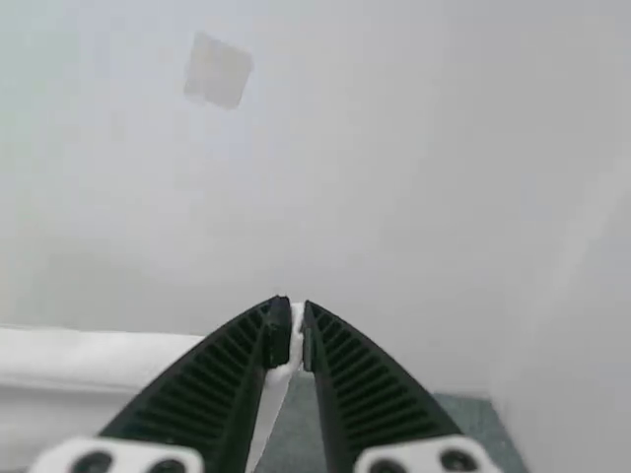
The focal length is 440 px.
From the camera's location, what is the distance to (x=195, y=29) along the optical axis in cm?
43.2

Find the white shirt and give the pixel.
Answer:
(100,356)

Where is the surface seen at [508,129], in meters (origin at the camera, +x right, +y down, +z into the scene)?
(0.213, -0.125, 0.521)

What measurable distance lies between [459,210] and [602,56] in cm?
22.9

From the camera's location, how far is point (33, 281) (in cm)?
52.2

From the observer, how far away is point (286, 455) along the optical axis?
509 millimetres

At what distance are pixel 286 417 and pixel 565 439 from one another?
13.68 inches

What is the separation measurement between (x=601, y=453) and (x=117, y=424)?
1.923 feet

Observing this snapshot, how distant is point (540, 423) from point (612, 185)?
0.32 metres

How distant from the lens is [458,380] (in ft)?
2.24

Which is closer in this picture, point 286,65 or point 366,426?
point 366,426

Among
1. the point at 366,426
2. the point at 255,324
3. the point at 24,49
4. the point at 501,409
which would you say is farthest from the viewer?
the point at 501,409

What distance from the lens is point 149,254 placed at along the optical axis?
1.734 feet

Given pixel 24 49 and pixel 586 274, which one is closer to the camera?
pixel 24 49

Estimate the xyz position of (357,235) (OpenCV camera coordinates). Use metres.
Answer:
(0.040, -0.003, 0.554)

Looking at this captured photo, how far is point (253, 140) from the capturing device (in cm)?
48.7

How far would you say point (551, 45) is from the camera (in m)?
0.49

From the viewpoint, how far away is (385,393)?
0.301 feet
